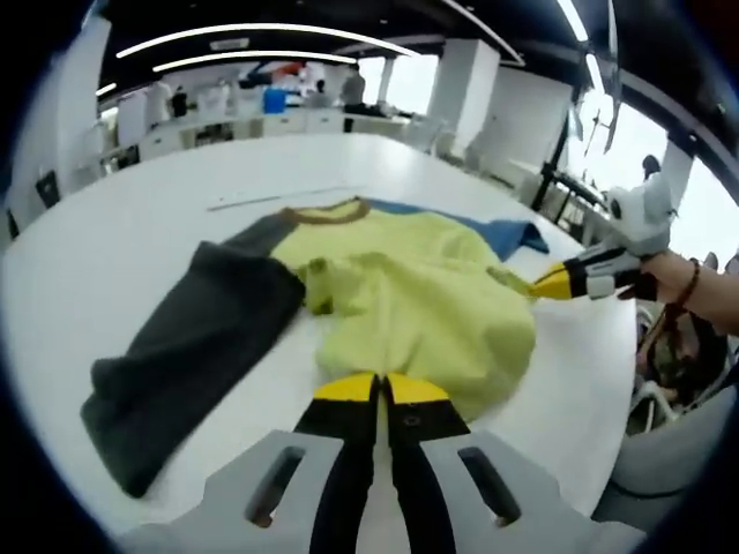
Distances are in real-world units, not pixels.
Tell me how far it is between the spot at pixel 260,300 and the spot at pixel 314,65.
~6.92 m
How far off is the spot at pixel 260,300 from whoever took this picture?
~0.19 m
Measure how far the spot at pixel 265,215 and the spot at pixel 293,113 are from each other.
~2.07 m
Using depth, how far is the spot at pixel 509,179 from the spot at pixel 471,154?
~1.43 m
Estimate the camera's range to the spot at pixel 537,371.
~0.18 m
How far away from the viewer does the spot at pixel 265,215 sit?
~0.31 m
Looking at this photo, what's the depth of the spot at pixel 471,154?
~3.21 m
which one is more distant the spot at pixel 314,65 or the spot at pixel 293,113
The spot at pixel 314,65
